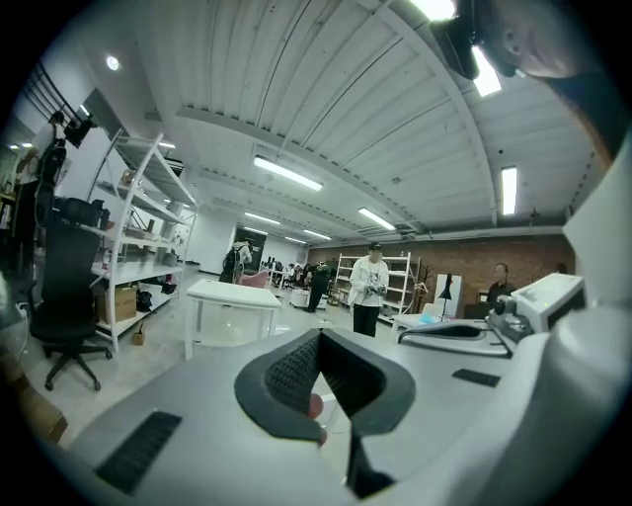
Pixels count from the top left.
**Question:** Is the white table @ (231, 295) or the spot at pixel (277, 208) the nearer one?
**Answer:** the white table @ (231, 295)

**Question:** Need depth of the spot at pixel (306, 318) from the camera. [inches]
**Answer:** around 127.3 in

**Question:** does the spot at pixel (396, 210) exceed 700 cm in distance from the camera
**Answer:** no

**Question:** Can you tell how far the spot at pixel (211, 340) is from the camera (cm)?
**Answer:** around 149.1 cm

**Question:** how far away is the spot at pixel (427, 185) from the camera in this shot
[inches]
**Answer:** around 85.5 in

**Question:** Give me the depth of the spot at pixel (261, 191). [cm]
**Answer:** around 363.2 cm

